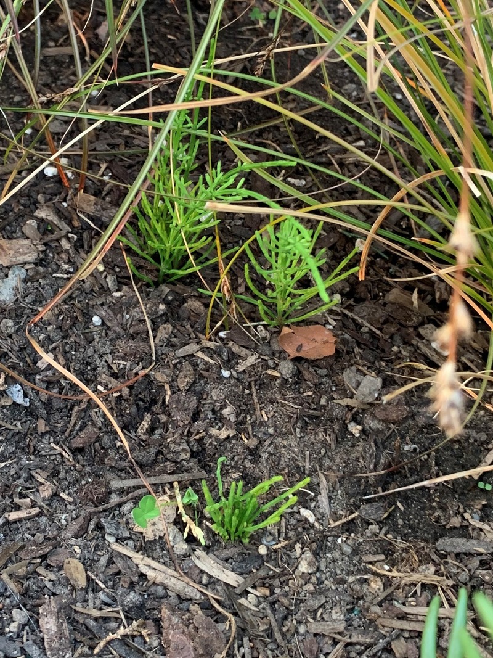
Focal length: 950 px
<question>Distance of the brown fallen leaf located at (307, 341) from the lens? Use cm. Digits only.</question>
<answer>64.8</answer>
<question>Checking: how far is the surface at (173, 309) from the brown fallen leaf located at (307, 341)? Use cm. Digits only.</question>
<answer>9.6</answer>
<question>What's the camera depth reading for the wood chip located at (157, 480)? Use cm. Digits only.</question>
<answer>58.4</answer>
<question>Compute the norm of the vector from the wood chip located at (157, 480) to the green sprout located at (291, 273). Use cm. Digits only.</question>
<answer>15.5</answer>
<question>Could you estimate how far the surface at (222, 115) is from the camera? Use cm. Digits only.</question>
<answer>76.3</answer>
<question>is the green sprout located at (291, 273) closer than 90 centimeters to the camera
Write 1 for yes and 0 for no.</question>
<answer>1</answer>
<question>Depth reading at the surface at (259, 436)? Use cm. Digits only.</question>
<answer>61.3</answer>
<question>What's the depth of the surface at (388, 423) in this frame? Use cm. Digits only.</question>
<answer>62.8</answer>
